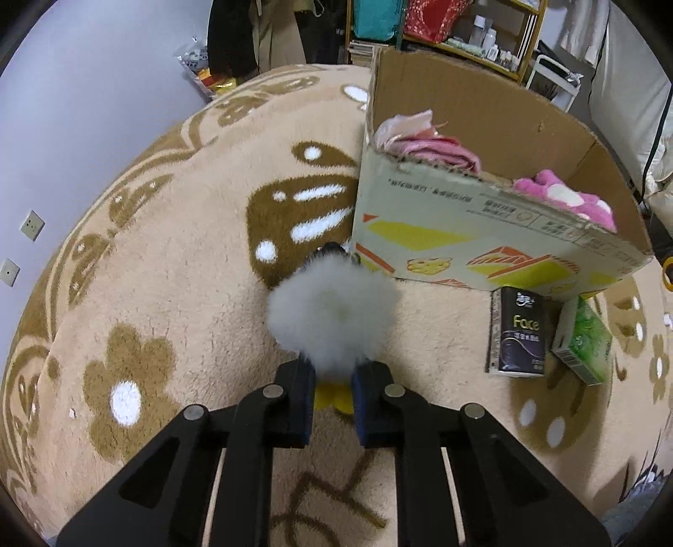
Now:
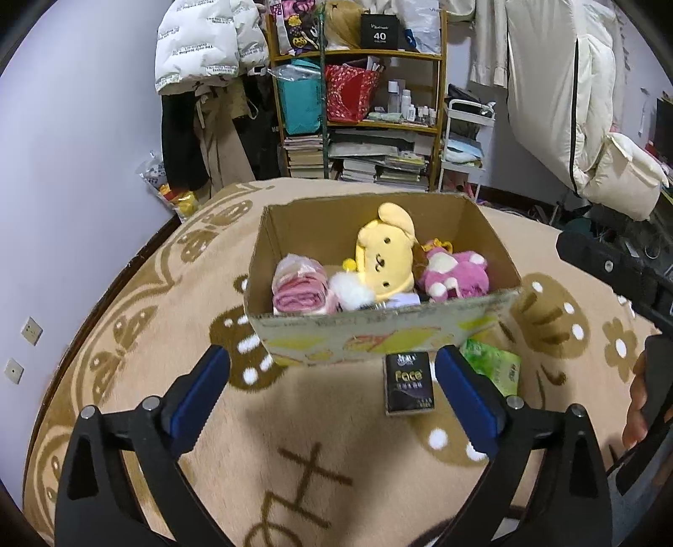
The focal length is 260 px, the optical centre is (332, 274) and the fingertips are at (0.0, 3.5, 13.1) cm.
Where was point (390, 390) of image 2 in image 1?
[505, 338]
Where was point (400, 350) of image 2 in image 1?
[521, 286]
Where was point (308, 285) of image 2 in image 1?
[456, 146]
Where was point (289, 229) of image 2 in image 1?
[398, 86]
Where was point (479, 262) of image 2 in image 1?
[606, 209]
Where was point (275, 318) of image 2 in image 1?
[432, 168]
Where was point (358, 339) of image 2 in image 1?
[503, 253]
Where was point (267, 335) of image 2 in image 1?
[384, 206]
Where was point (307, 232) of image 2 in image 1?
[416, 101]
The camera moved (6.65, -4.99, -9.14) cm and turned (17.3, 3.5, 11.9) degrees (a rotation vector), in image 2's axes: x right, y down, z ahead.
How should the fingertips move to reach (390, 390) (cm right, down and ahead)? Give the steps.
In image 1: (505, 338)
Lens distortion: too large to triangulate
Depth by eye ~ 22.8 cm
Right of the camera ~ 5.5 cm
Down from the camera ~ 11.2 cm
From the fingertips = (right, down, depth) - fingertips = (5.5, 11.2, 22.8) - (0.0, 3.5, 13.1) = (5.5, 7.7, 9.7) cm
Between the fingers? no
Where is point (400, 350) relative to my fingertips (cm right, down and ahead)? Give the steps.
In image 1: (521, 286)
Lens distortion: too large to triangulate
Depth by eye ~ 25.3 cm
Right of the camera ~ 7.0 cm
Down from the camera ~ 7.8 cm
From the fingertips = (right, down, depth) - fingertips = (7.0, 7.8, 25.3) - (0.0, 3.5, 13.1) = (7.0, 4.3, 12.2) cm
Between the fingers? no
